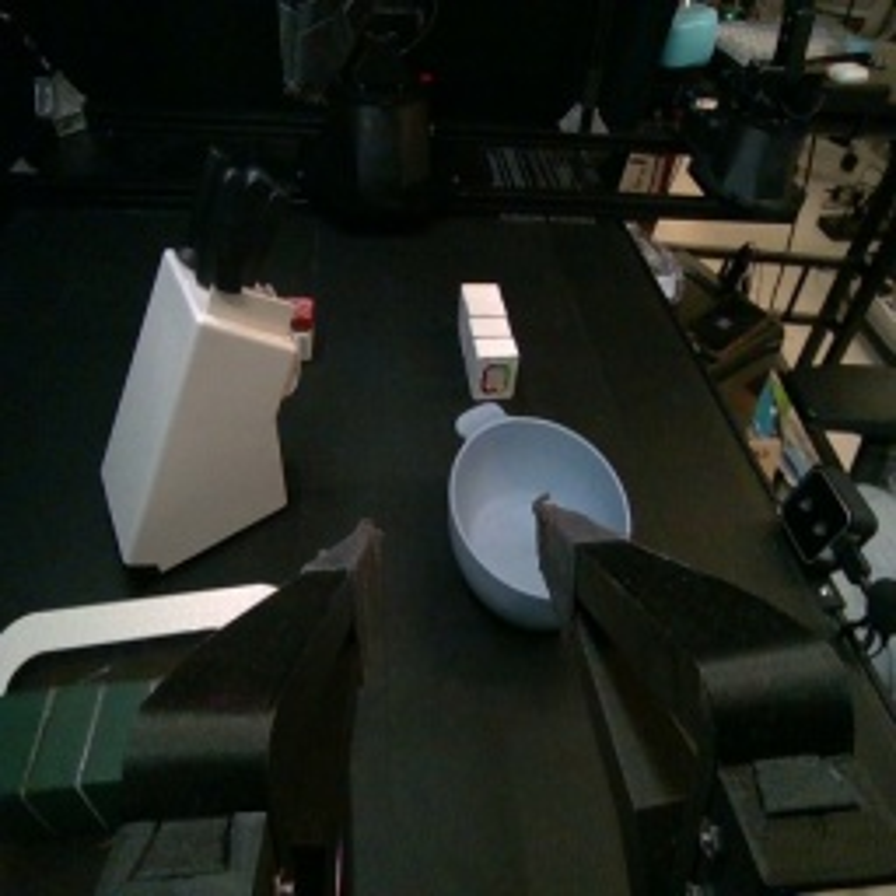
Question: I'd like to know the width of the knife block. Measure in cm. Tell me briefly.
Answer: I'd say 10.2 centimetres.

